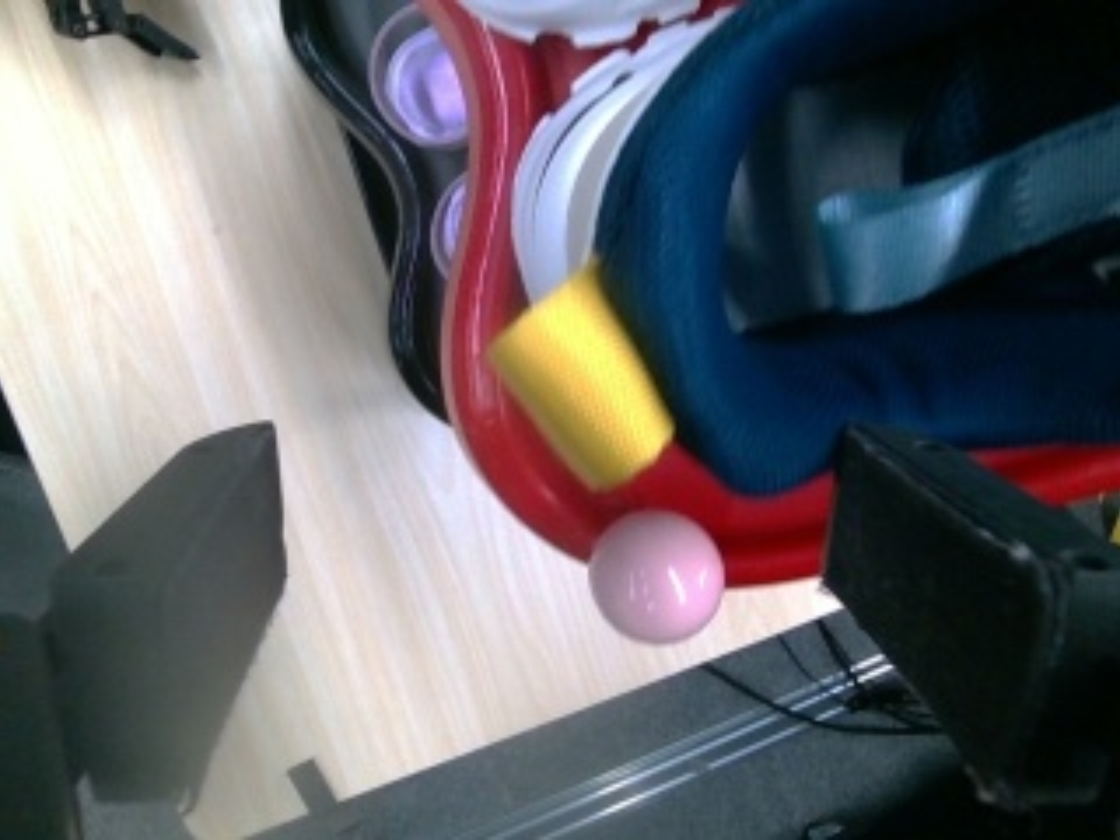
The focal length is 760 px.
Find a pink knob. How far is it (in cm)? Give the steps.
Pixel: (656, 582)
Edges: (589, 577), (722, 577)
Span in the image = 722 − 589 = 133 px
Real span ≈ 3.0 cm
Depth = focal length × real span / span in the image = 760 × 3.0 / 133 = 17.1 cm
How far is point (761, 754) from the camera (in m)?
1.347
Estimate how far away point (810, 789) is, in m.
1.374
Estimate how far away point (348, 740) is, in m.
0.531
